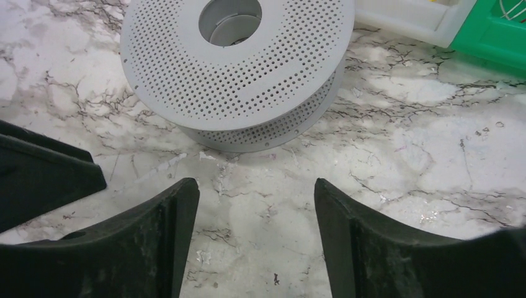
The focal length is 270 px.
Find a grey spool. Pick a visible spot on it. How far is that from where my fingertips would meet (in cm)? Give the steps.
Where the fingertips would meet: pixel (255, 185), depth ~ 14.9 cm
Grey spool: pixel (232, 63), depth ~ 20.8 cm
Forward = object depth - fingertip depth = 20.8 - 14.9 = 5.9 cm
Right of the fingertips ~ -1.9 cm
Down from the fingertips ~ -8.6 cm
Distance = sqrt(forward**2 + right**2 + down**2) = sqrt(5.9**2 + (-1.9)**2 + (-8.6)**2) = 10.6 cm
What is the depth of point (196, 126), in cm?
19.9
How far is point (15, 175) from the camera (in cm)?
11.7
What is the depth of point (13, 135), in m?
0.17
